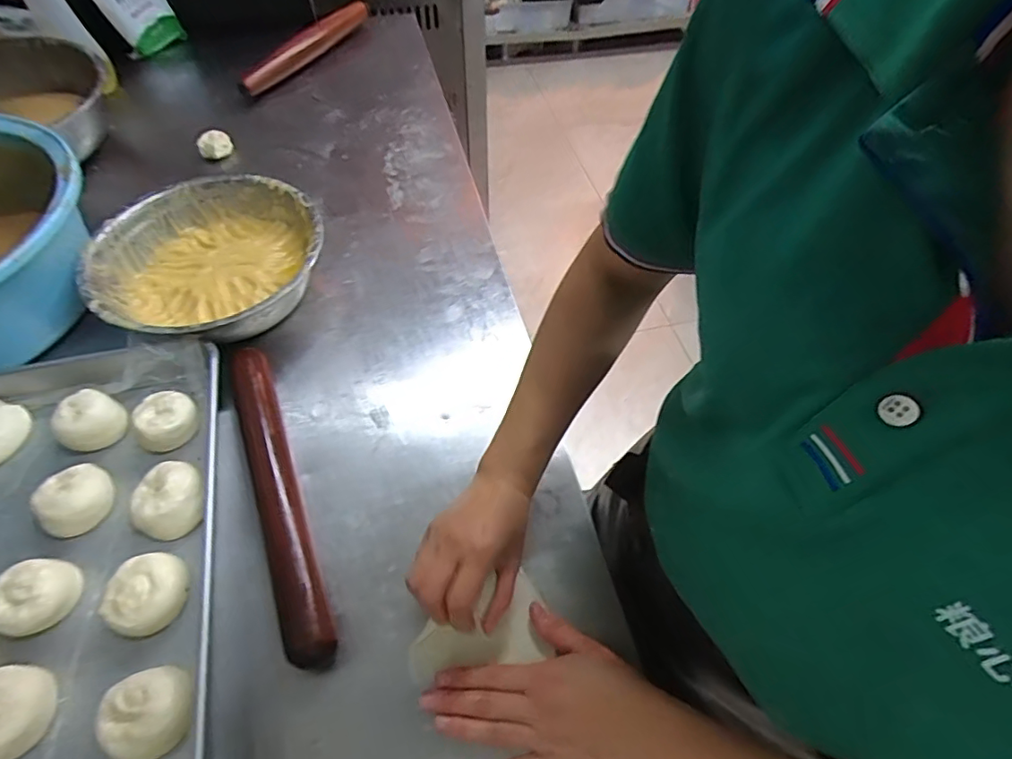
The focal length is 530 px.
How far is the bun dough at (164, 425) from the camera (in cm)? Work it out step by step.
Endpoints: (131, 422), (198, 422)
Physical span ≈ 6.6 cm
Apparent span = 198 - 131 = 67 px
Distance from the camera = focal length · physical span / apparent span = 530 · 6.6 / 67 = 52.2 cm
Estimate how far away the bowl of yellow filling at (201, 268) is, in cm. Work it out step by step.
Endpoints: (82, 258), (318, 258)
Physical span ≈ 28.2 cm
Apparent span = 318 - 82 = 236 px
Distance from the camera = focal length · physical span / apparent span = 530 · 28.2 / 236 = 63.3 cm
